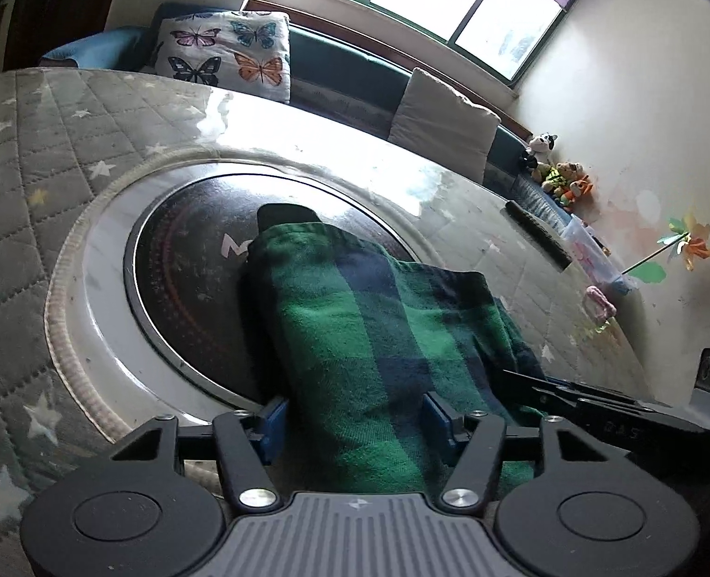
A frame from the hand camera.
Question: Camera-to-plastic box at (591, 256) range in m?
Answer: 1.288

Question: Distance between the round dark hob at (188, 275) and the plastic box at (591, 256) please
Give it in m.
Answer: 1.594

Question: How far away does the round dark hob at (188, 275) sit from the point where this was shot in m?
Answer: 0.197

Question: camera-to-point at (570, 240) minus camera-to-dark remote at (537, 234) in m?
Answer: 0.850

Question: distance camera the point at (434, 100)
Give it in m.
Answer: 1.588

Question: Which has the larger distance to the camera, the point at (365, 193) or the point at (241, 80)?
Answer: point at (241, 80)

